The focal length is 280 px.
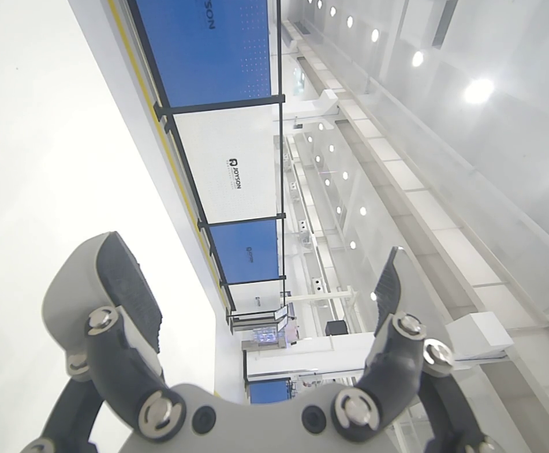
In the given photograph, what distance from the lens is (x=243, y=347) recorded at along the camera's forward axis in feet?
13.906

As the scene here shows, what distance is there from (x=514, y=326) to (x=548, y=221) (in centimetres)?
116.6

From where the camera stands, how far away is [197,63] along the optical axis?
2.035 metres

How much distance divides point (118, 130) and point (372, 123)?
221.85 inches

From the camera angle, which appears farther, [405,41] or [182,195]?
[405,41]

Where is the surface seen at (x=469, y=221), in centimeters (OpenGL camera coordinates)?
(263.4, 7.1, -372.0)

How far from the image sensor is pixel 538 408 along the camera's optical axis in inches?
103.26

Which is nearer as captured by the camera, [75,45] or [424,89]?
[75,45]

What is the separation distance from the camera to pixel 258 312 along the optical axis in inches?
164.51

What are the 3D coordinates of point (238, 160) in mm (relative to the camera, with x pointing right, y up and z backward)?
(-346, 629, -2518)

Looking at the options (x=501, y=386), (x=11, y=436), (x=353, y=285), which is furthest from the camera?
(x=353, y=285)

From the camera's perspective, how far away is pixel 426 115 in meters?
4.168

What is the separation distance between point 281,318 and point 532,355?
2.925 meters

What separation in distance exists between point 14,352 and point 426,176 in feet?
16.266

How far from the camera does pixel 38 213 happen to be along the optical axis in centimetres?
23.9

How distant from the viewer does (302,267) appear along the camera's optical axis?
5.908 metres

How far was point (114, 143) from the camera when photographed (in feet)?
1.311

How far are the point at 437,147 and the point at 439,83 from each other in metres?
0.871

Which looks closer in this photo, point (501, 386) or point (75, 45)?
point (75, 45)

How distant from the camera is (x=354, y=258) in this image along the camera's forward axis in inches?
226.84

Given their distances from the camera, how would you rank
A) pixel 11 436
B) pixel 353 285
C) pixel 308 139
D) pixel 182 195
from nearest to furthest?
pixel 11 436 < pixel 182 195 < pixel 353 285 < pixel 308 139

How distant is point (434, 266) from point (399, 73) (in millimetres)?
3231

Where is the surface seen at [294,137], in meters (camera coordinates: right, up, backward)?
(0.527, 2.429, -7.260)
